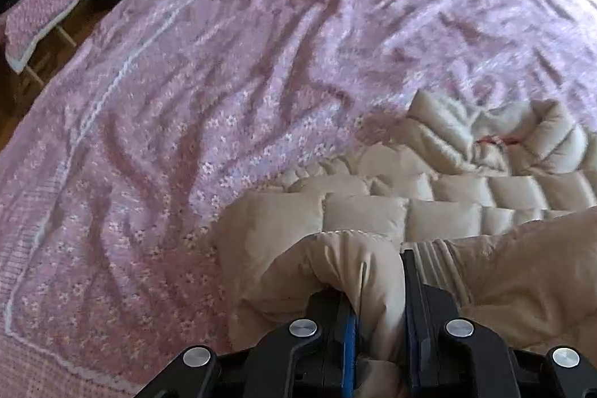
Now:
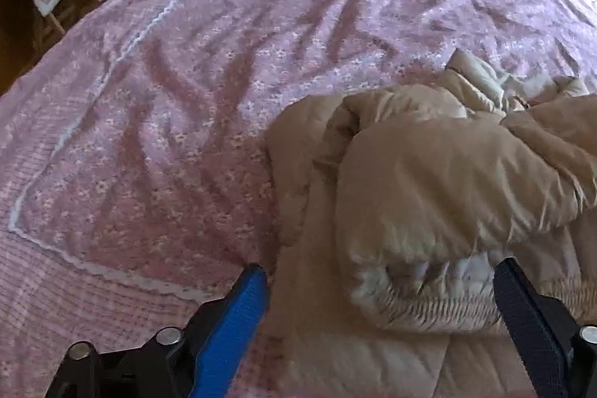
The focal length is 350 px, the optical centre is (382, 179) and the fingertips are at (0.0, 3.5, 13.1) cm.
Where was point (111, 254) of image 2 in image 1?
[98, 359]
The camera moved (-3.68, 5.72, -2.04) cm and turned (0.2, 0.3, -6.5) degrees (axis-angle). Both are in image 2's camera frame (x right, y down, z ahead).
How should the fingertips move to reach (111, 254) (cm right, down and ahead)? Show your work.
Same point in image 1: (98, 359)
Lens distortion: too large to triangulate
Depth ≈ 18.5 cm
Right of the camera ≈ -18.9 cm
Down from the camera ≈ 5.2 cm
Offset = (right, down, depth) - fingertips = (-18.9, 5.2, 18.5) - (0.0, 3.5, 13.1) = (-18.9, 1.7, 5.4) cm
If I closed now, would that point be between the fingertips? no
